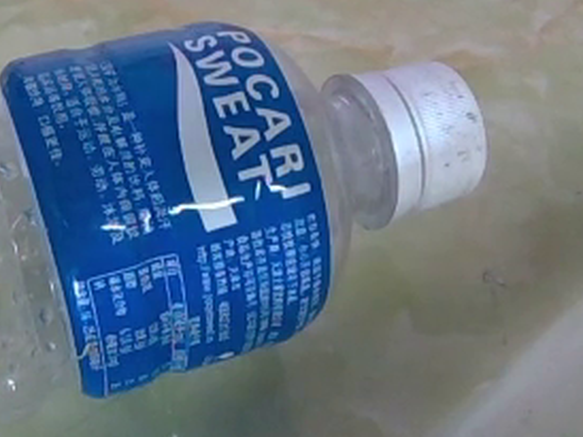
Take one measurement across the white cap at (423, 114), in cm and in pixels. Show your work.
True size: about 2.8 cm
Endpoints: (410, 65), (446, 200)
Size in pixels = sqrt((446 - 410)^2 + (200 - 65)^2) = 140 px
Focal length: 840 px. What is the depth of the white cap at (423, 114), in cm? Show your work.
Distance = focal length * true size / size in pixels = 840 * 2.8 / 140 = 16.8 cm
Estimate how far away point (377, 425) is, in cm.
16.8
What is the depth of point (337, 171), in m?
0.147
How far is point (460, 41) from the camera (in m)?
0.243
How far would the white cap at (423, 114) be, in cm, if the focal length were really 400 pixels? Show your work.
Distance = focal length * true size / size in pixels = 400 * 2.8 / 140 = 8.0 cm
